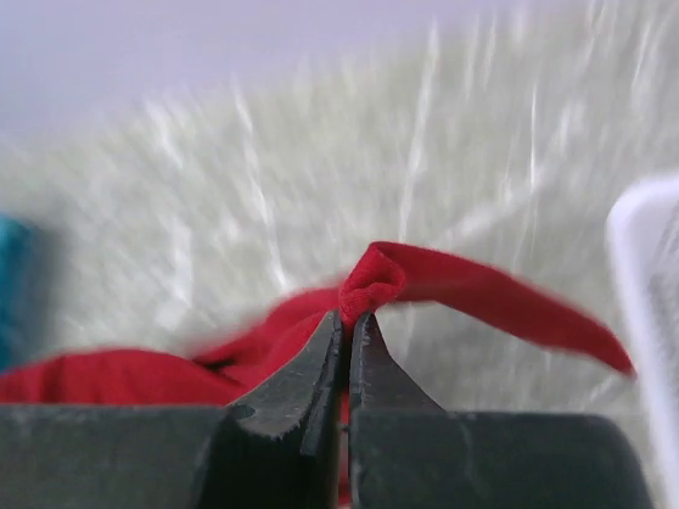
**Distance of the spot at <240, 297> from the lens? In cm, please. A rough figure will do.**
It's 50 cm away.

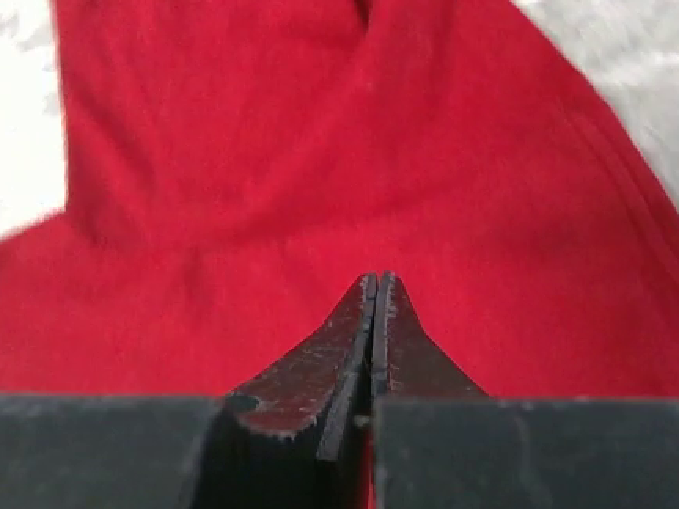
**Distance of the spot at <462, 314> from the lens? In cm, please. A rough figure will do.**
It's 24 cm away.

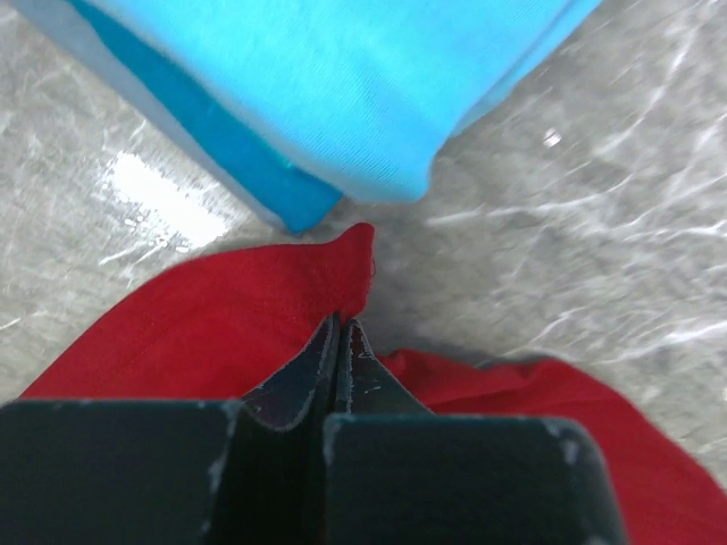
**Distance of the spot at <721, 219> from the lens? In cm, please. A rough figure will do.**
It's 21 cm away.

